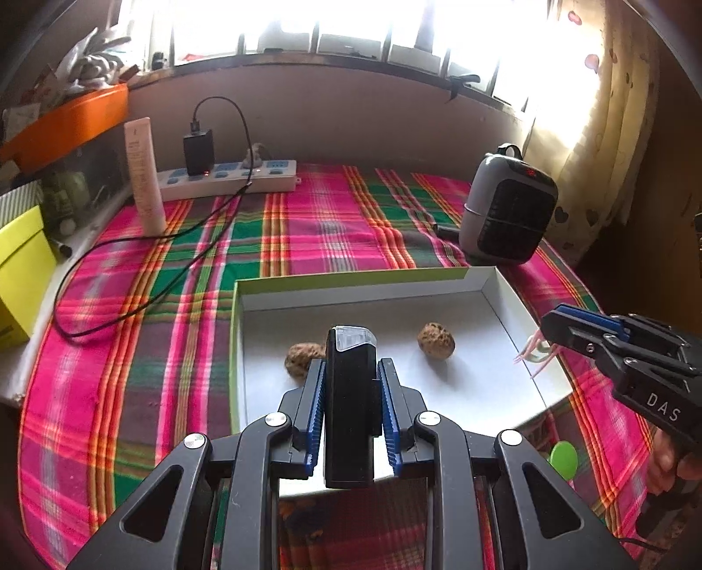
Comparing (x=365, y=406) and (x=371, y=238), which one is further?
(x=371, y=238)

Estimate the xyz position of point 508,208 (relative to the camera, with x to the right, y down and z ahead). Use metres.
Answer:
(0.176, -0.101, 0.254)

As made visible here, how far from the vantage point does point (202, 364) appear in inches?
6.86

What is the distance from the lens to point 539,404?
18.2cm

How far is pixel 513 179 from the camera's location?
0.232 m

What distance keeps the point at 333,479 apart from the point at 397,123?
0.583 meters

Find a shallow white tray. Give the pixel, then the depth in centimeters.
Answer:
[504, 303], 23.7 centimeters

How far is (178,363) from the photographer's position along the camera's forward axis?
0.171 metres

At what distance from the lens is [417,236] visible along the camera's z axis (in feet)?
1.045

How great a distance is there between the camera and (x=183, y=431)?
0.138 m

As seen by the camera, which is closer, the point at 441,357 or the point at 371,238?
the point at 441,357

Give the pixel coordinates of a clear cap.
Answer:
(354,338)

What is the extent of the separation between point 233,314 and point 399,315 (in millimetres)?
136

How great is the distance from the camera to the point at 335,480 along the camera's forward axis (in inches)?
3.29

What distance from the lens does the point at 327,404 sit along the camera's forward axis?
0.324ft

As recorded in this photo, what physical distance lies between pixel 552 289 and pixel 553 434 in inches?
8.73

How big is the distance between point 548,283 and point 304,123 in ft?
1.641

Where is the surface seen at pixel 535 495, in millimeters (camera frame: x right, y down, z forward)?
(51, 54, 46)

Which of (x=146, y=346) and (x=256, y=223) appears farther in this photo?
(x=256, y=223)
